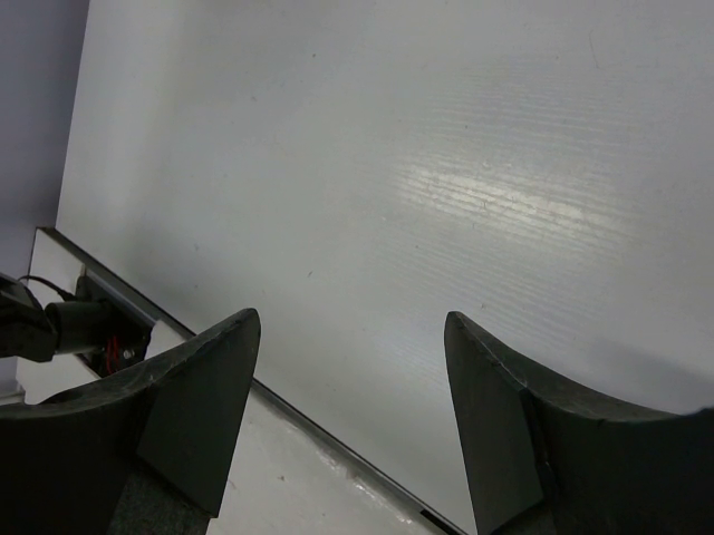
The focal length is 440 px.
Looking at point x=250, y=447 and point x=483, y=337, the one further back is point x=250, y=447.
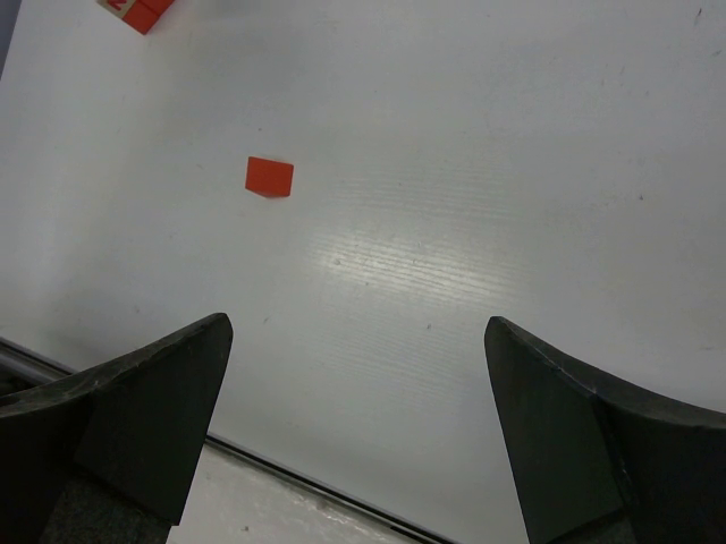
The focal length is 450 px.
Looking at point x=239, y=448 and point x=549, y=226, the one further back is point x=239, y=448.
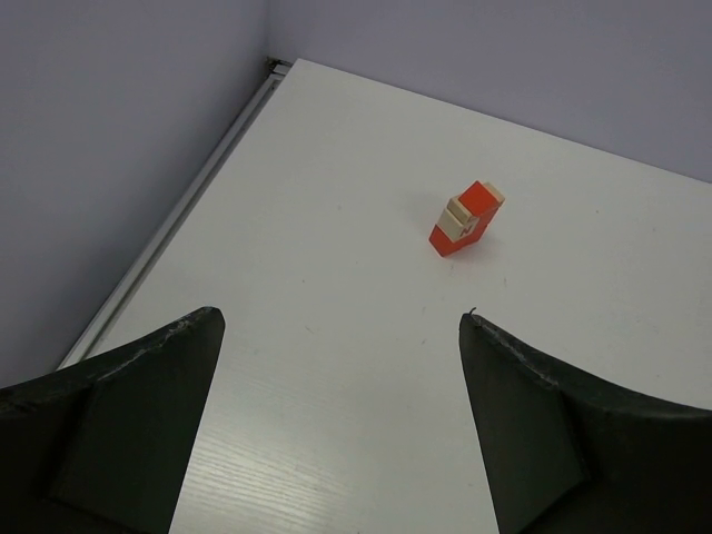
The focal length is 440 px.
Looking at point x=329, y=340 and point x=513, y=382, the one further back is point x=329, y=340.
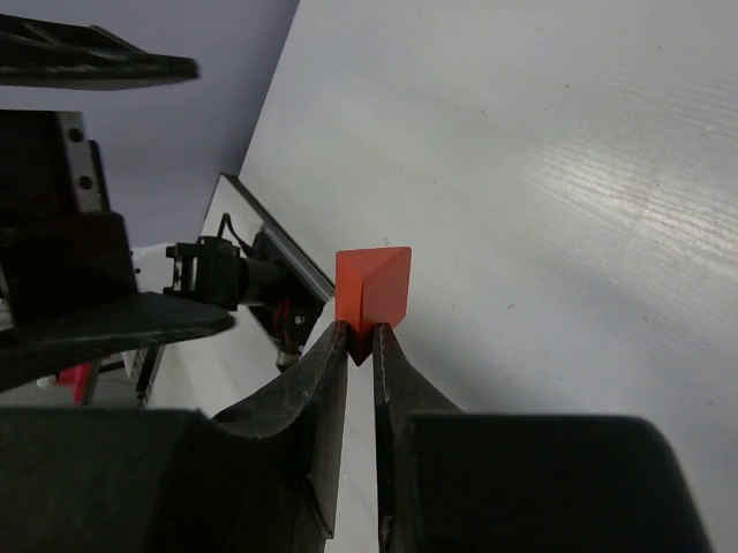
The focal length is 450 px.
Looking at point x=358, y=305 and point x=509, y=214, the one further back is point x=509, y=214.
